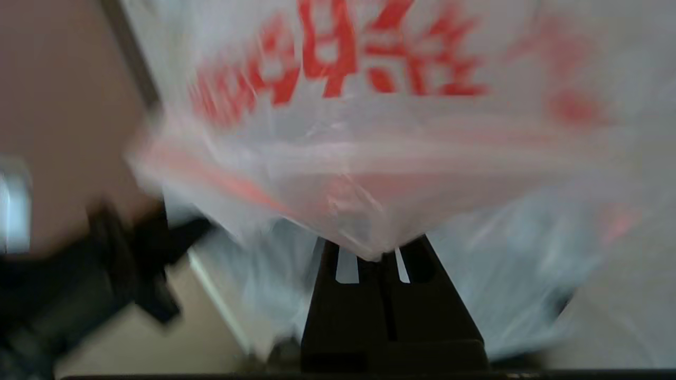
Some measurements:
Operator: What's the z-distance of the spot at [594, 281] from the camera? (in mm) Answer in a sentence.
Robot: The camera sees the spot at [594, 281] at a depth of 485 millimeters.
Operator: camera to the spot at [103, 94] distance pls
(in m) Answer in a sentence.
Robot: The estimated depth of the spot at [103, 94] from the camera is 0.55 meters.
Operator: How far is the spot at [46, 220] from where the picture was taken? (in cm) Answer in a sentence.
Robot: The range from the camera to the spot at [46, 220] is 50 centimeters.
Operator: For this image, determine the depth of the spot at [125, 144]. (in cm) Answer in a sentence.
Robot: Relative to the camera, the spot at [125, 144] sits at a depth of 59 centimeters.
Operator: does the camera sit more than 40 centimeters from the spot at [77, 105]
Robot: Yes
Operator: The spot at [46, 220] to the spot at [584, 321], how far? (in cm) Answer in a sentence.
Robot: The estimated distance from the spot at [584, 321] to the spot at [46, 220] is 84 centimeters.
